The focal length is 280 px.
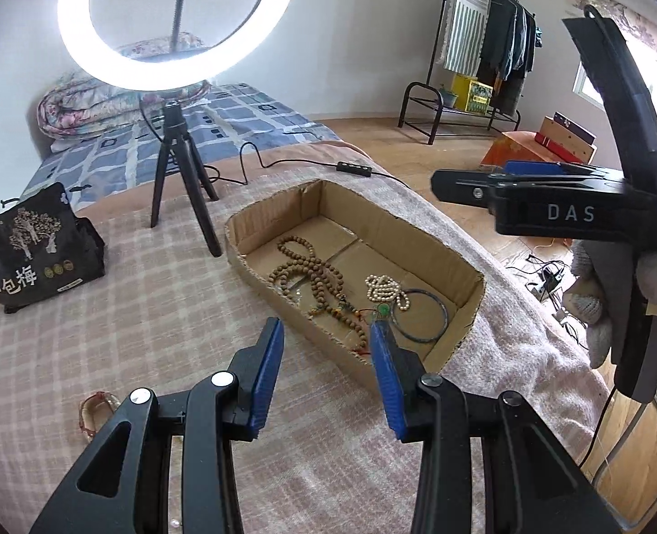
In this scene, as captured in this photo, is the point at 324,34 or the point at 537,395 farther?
the point at 324,34

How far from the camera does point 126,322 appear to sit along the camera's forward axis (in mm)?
254

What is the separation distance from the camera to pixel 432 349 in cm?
27.4

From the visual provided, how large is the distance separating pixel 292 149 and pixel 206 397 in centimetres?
59.3

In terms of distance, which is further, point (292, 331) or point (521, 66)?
point (521, 66)

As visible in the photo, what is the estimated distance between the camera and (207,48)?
0.689 feet

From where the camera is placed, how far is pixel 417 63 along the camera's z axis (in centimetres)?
169.8

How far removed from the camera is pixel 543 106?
1.794m

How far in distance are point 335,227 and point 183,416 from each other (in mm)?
346

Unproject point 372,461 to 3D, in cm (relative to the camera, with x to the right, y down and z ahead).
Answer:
(3.9, 16.9, 19.8)

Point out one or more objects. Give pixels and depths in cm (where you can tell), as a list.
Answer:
- cardboard box (430,241): 31.3 cm
- amber bangle (95,412)
- white pearl strand (385,289)
- dark bangle (419,316)

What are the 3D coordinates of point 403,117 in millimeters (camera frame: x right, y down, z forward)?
(547, -1080, 1771)

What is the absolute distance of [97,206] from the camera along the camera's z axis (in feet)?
1.258

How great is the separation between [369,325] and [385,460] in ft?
0.463

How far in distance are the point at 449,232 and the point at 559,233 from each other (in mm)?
350

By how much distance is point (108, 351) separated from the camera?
0.736 feet

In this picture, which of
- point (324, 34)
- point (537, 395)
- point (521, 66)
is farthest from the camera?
point (521, 66)

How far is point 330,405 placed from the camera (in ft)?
0.762
